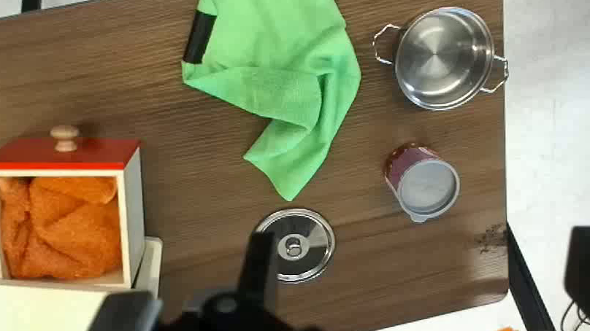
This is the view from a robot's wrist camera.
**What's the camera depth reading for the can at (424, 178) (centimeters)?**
roughly 55 centimetres

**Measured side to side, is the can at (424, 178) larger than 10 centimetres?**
no

